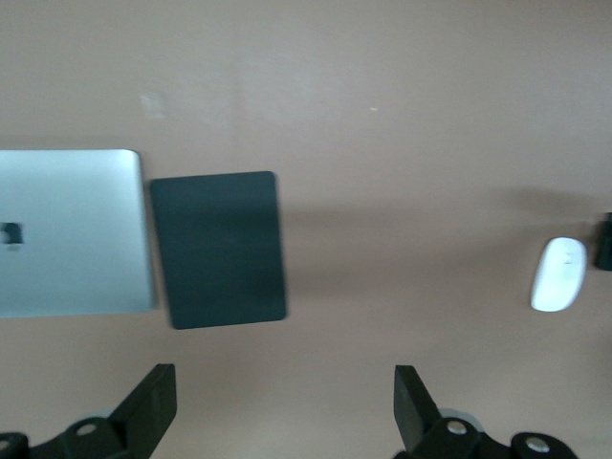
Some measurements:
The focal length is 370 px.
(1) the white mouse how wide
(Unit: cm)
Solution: 6.7
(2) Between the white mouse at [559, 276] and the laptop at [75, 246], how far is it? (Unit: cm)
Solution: 66.0
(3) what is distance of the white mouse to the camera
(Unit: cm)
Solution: 53.0
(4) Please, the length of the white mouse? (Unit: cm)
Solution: 11.6
